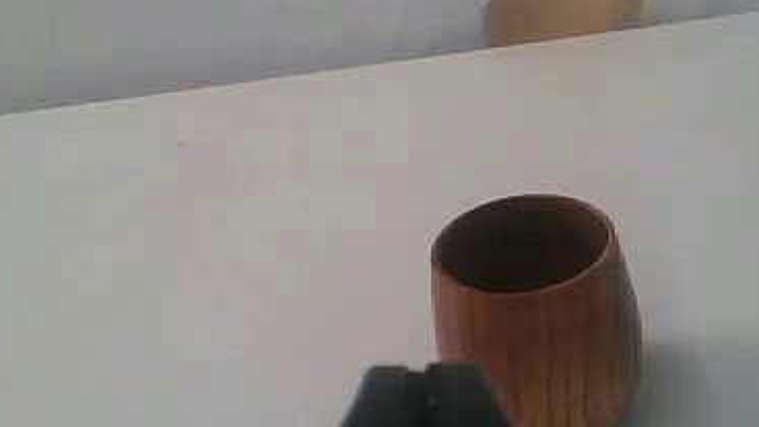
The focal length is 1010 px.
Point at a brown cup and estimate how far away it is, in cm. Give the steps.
Position in the image: (535, 304)
Opposite edges: (439, 344), (635, 304)
Apparent size = √((635 - 439)² + (344 - 304)²) = 200 px
Physical size ≈ 6.8 cm
Distance = focal length · physical size / apparent size = 1010 · 6.8 / 200 = 34.3 cm
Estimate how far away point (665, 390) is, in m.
0.375
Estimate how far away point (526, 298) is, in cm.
32.0
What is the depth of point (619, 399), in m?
0.346
